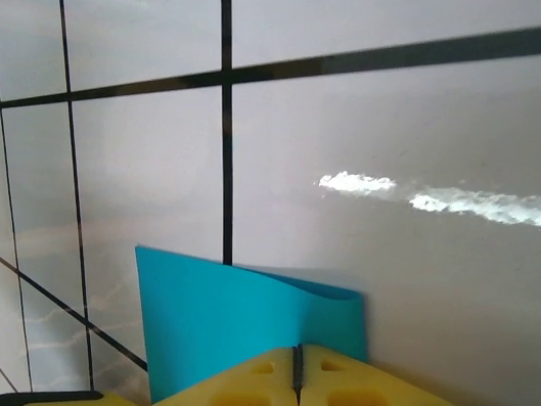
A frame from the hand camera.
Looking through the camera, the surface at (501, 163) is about 6.1 centimeters away.
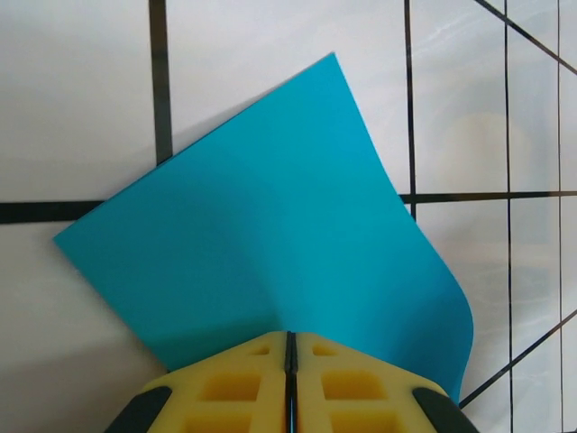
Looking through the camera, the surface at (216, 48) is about 8.9 centimeters away.
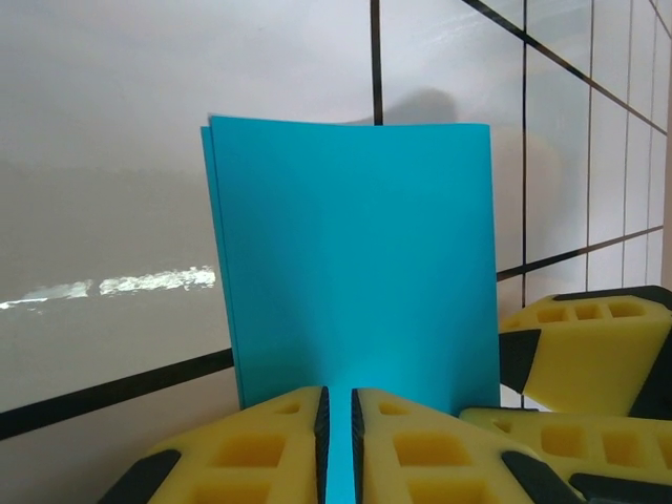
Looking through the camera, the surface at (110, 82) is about 6.6 centimeters away.
